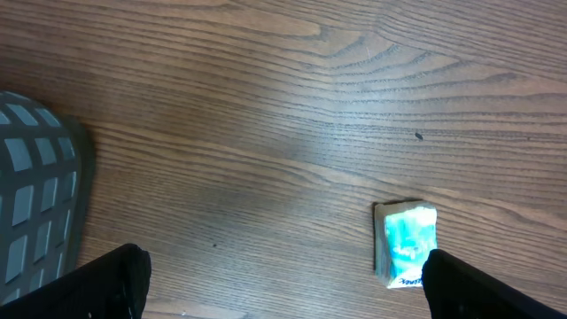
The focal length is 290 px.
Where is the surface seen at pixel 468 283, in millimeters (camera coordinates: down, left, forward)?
(32, -48, 75)

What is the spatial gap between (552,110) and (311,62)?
0.232m

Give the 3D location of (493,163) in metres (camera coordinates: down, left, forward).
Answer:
(0.003, -0.200, 0.274)

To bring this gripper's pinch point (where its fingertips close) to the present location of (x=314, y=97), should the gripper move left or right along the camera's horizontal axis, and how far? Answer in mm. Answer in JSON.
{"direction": "right", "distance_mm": 27}

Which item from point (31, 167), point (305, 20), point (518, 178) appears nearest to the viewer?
point (31, 167)

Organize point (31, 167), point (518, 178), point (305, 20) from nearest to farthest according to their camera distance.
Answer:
point (31, 167)
point (305, 20)
point (518, 178)

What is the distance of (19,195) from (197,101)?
0.458 feet

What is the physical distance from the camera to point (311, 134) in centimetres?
26.4

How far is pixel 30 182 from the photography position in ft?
0.554

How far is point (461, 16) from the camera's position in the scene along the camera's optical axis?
25.3cm

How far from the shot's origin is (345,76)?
25.8 cm

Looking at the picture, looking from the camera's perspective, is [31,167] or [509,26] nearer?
[31,167]

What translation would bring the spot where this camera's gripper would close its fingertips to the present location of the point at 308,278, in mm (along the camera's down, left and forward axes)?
(84, -25, 191)

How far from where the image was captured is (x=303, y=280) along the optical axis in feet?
0.938

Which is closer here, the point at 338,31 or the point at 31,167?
the point at 31,167

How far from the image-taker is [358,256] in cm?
28.4

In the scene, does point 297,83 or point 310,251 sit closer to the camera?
point 297,83

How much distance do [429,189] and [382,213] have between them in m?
0.057

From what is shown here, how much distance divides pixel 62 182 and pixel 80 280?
0.173 metres

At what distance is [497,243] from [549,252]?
5.6 centimetres

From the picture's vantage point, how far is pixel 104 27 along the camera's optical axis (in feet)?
0.805

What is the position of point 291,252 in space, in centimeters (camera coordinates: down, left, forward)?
(8.9, -0.6, 28.1)

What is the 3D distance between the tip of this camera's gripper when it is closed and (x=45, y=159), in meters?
0.178

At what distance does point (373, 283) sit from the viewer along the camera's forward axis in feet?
0.947

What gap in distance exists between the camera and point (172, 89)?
0.255 metres

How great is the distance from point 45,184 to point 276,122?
0.570 ft

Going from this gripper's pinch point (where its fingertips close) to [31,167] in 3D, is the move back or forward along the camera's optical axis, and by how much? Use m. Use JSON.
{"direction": "forward", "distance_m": 0.074}
